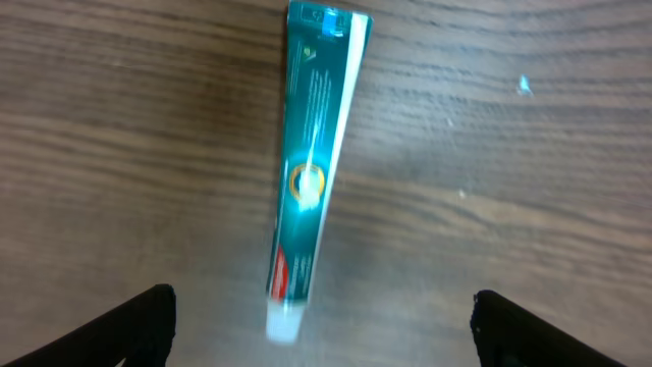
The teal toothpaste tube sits 5.2 in from the camera.
